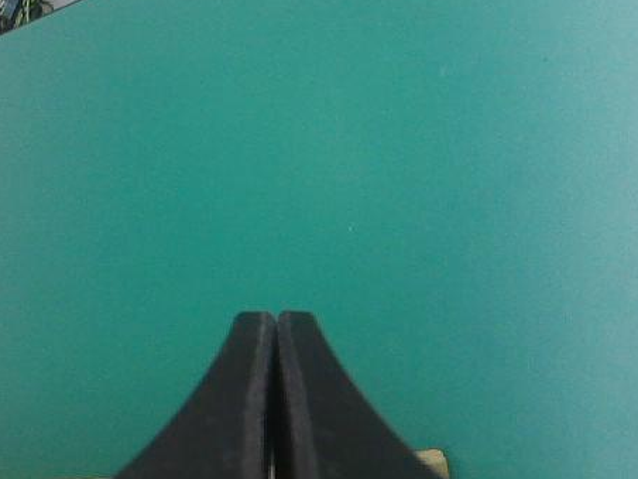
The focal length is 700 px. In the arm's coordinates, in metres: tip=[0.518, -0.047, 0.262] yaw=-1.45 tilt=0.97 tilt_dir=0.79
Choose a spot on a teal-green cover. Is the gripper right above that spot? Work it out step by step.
Teal-green cover: at (411, 110)
Going straight down, the gripper lands at: (616, 405)
Error right in the picture ≈ -0.075 m
Error up in the picture ≈ 0.138 m
Picture right, in the arm's axes = (cos(yaw), sin(yaw)) = (cos(-1.45), sin(-1.45)) = (0.121, -0.993)
Picture up, in the arm's axes = (-sin(yaw), cos(yaw)) = (0.993, 0.121)
Move = error right · picture right + error up · picture up = -0.075 · (0.121, -0.993) + 0.138 · (0.993, 0.121) = (0.128, 0.091) m
New position = tip + move = (0.518, -0.047) + (0.128, 0.091) = (0.646, 0.044) m
Distance to move = √(0.128² + 0.091²) = 0.157 m
Lined up (within 0.02 m)? 0.157 ≥ 0.02, so no
